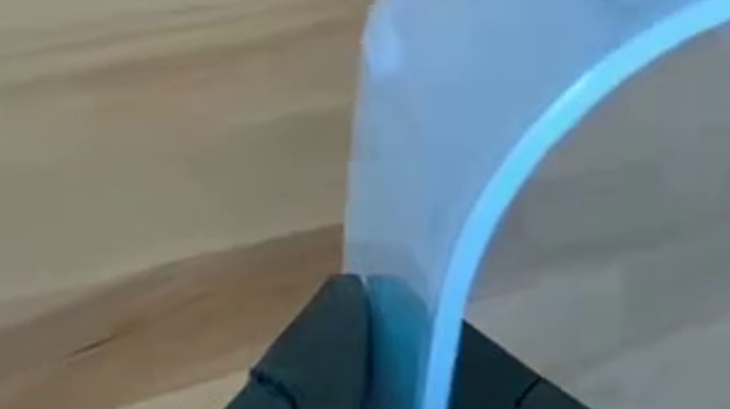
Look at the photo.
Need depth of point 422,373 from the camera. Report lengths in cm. 7.9 centimeters
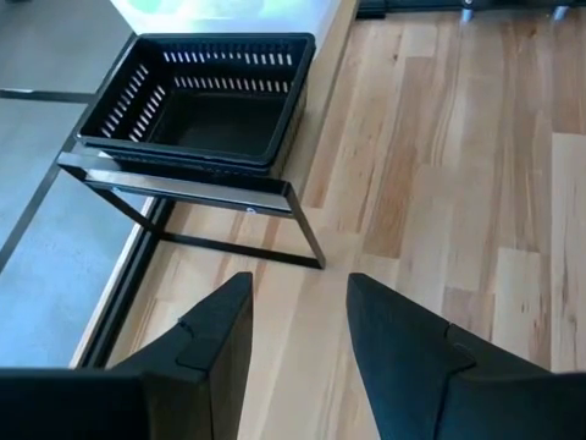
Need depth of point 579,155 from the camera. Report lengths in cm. 42.1 centimeters
